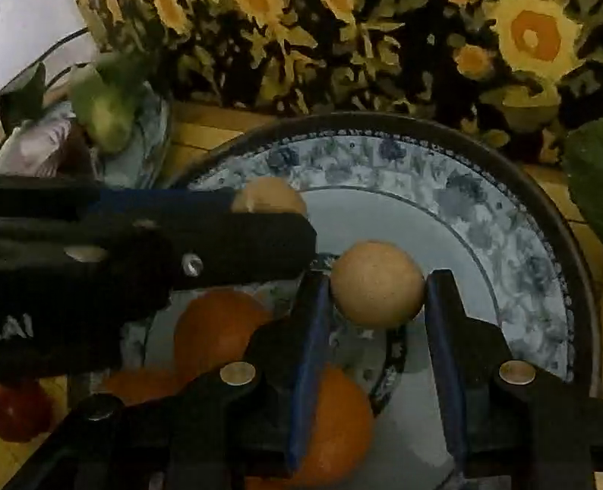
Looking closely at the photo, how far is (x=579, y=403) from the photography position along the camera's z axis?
0.067 m

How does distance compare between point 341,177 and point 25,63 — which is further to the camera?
point 25,63

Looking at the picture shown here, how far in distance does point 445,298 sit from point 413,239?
0.052 meters

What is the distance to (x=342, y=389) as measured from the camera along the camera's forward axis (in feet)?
0.366

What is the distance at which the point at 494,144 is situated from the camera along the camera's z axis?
0.534 feet

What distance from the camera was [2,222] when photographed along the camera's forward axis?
8.0 centimetres

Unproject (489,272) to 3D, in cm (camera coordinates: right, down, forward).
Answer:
(5.7, 1.0, 13.5)

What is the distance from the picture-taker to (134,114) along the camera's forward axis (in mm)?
243

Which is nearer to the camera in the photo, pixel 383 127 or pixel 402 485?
pixel 402 485

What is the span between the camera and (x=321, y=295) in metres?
0.112

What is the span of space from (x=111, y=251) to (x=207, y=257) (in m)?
0.027

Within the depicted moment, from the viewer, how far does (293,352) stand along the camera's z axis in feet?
0.298

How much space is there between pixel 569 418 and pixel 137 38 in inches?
10.52

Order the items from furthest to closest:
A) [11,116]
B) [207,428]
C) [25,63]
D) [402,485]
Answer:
[25,63]
[11,116]
[402,485]
[207,428]

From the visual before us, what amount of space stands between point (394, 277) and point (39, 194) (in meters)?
0.106

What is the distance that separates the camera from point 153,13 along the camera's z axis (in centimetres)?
21.5

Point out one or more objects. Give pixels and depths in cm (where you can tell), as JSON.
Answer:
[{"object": "red fruit", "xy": [20, 406]}, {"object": "blue-patterned plate", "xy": [500, 217], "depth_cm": 13.8}]

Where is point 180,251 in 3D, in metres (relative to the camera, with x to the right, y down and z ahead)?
(-0.027, 0.002, 0.100)
